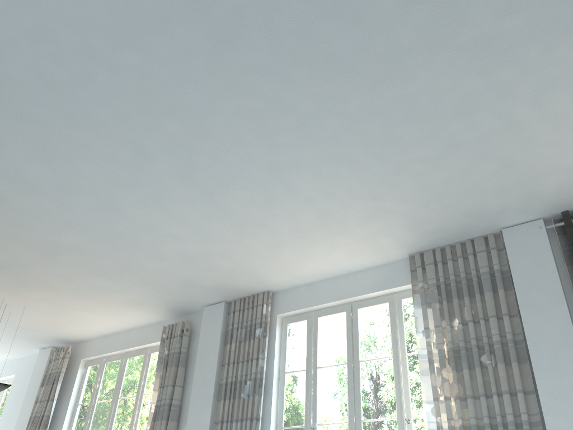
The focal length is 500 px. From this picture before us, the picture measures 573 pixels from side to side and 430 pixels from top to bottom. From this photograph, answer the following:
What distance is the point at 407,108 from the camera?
3.62m

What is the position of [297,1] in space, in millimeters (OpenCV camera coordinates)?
(68, -1302, 2947)

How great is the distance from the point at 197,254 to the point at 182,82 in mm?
2530

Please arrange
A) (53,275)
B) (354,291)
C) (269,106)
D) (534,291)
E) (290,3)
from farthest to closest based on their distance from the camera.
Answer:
(53,275) → (354,291) → (534,291) → (269,106) → (290,3)

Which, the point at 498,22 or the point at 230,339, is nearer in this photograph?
the point at 498,22

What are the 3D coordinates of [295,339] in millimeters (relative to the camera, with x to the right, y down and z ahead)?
(111, 1416, 5970)

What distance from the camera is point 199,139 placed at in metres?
4.00

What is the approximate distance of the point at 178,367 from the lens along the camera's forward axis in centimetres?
649

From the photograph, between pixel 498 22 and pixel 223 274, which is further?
pixel 223 274

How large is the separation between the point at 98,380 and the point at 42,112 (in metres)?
5.29

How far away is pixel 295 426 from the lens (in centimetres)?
540

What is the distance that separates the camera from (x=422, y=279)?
515 centimetres

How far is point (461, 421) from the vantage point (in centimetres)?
427

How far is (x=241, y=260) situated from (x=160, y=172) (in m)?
1.68

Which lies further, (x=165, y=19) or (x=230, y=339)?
(x=230, y=339)

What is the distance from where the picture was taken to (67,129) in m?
3.97

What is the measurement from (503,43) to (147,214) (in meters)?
3.49

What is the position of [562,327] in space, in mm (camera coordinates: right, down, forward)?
(2308, 890, 4146)

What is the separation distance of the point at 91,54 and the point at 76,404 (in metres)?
6.33

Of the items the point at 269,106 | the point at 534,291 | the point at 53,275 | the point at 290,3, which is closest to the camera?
the point at 290,3

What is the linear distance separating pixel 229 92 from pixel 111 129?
1.08 meters

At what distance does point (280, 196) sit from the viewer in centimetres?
461

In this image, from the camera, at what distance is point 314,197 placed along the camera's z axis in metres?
4.60
